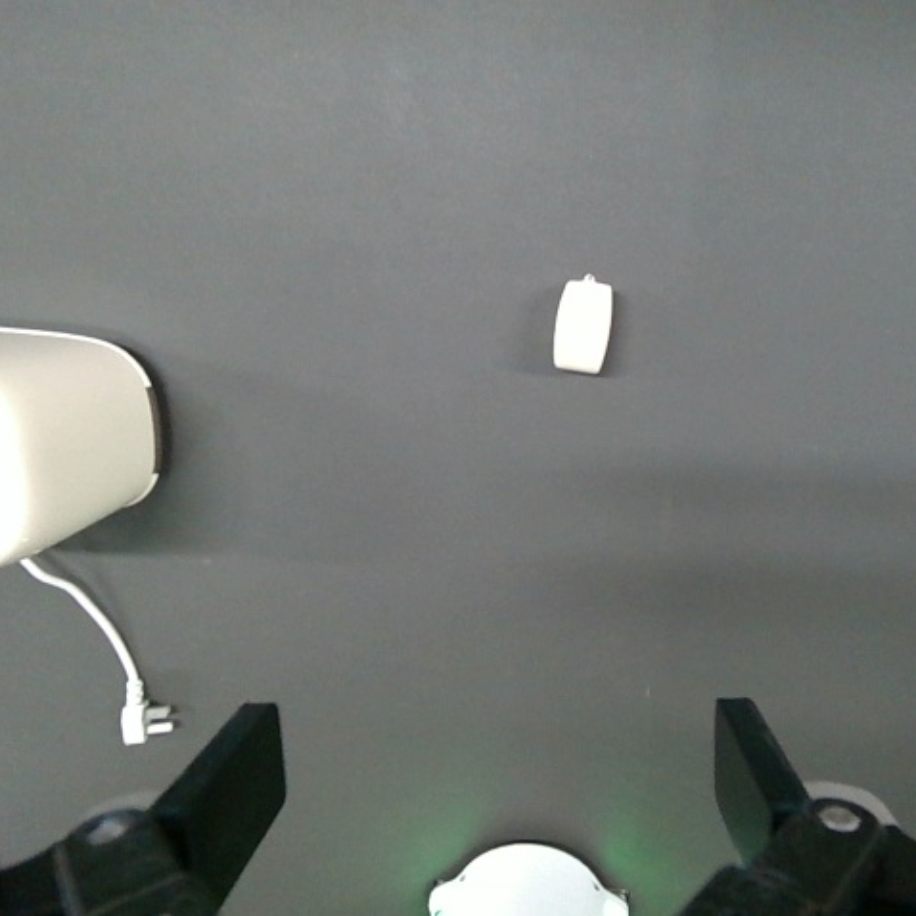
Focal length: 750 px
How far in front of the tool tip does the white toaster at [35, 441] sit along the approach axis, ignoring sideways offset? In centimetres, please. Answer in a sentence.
Along the tool axis, the white toaster at [35, 441] sits beyond the tool tip by 29 cm.

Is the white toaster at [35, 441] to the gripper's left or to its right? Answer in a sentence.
From the hand's current position, the white toaster at [35, 441] is to the left.

